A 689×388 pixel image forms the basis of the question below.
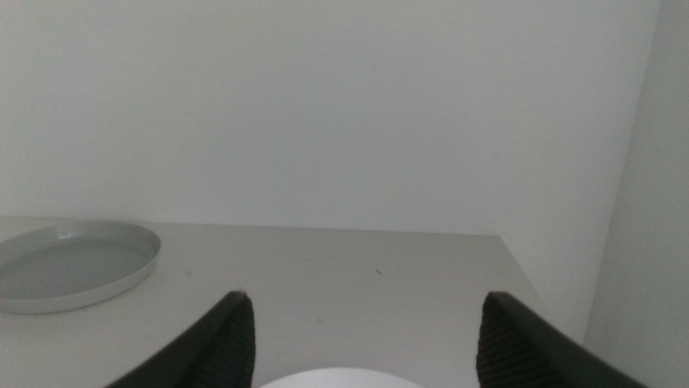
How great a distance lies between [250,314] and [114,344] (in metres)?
0.355

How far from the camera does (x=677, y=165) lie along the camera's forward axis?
20.17 inches

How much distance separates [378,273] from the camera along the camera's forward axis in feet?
1.779

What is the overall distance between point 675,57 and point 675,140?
0.296ft

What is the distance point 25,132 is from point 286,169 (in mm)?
345

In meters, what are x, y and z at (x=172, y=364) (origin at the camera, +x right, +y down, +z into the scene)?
(-0.027, 0.028, 0.081)

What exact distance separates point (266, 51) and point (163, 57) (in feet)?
0.419

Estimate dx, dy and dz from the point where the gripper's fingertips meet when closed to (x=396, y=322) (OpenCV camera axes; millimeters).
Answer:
(48, 85, 332)

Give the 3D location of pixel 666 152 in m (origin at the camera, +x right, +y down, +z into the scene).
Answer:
(0.359, -0.048, 0.531)

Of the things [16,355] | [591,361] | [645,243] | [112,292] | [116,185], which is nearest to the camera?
[591,361]

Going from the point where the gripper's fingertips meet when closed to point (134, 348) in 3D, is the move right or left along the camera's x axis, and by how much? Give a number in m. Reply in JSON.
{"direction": "left", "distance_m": 0.175}

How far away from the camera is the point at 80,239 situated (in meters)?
0.606

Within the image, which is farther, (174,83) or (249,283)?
(174,83)

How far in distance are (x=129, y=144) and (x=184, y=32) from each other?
16.4cm

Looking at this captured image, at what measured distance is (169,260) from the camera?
1.849 feet

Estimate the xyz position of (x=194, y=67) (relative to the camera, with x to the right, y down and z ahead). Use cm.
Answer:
(-17.5, -15.8, 59.8)

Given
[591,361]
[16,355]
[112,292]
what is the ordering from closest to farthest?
[591,361] → [16,355] → [112,292]

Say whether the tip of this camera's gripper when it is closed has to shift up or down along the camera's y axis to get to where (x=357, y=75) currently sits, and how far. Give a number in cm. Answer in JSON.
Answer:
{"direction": "up", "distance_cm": 17.8}

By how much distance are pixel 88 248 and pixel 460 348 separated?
1.451 ft

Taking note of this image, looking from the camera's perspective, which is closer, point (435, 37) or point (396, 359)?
point (396, 359)

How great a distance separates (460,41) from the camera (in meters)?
0.572

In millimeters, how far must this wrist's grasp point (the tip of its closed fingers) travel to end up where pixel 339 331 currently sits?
328

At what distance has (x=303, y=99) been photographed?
0.604 m

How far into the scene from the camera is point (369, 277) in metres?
0.534

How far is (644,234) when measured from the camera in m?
0.563

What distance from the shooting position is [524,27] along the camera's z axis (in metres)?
0.565

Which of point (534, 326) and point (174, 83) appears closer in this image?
point (534, 326)
